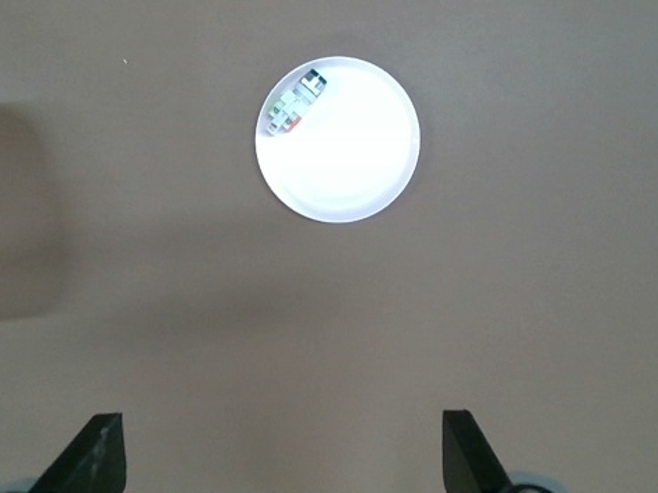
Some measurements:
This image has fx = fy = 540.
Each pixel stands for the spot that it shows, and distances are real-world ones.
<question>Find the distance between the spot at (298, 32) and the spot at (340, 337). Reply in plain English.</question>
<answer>The distance separating the spot at (298, 32) and the spot at (340, 337) is roughly 36.0cm.</answer>
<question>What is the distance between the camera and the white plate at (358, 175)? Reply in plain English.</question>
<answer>The camera's distance to the white plate at (358, 175) comes out to 62.3cm.</answer>
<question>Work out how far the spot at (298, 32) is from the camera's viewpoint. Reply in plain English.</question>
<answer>The z-distance from the camera to the spot at (298, 32) is 59.5cm.</answer>
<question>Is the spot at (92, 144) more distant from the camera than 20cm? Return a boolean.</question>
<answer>true</answer>
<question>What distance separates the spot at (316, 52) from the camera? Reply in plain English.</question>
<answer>The spot at (316, 52) has a depth from the camera of 60.0cm.</answer>
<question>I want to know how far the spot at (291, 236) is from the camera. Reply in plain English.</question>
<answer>The depth at the spot at (291, 236) is 64.1cm.</answer>
